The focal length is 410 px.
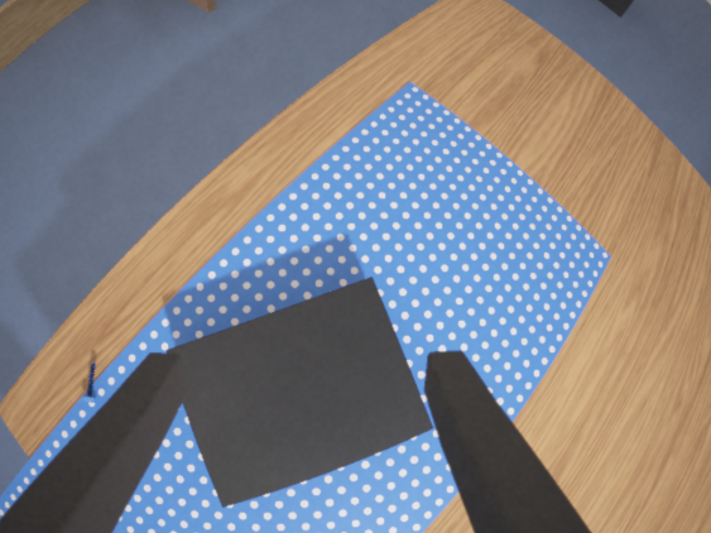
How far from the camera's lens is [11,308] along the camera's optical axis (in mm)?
916

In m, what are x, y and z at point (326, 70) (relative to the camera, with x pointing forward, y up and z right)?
(1.268, 0.658, -0.091)

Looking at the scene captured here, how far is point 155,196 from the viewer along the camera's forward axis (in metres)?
1.071

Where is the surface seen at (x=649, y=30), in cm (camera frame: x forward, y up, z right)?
(172.1, 139.4, 175.9)

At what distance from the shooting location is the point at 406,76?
394 mm

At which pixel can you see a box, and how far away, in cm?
(299, 393), 25.1 cm

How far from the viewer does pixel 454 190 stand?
1.168ft

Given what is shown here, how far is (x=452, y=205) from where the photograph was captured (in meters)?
0.351

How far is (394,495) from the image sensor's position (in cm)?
27.6

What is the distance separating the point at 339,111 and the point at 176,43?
1.274 meters

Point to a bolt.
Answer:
[90,385]

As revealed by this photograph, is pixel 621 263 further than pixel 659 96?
No

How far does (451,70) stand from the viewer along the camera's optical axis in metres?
0.405

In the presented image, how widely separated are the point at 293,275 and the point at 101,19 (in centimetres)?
173.3

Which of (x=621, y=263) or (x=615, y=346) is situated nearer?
(x=615, y=346)

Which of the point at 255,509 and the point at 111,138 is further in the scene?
the point at 111,138

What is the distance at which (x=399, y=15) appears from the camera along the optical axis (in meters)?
1.400

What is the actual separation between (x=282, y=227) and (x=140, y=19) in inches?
61.64

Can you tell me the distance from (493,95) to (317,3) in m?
1.321
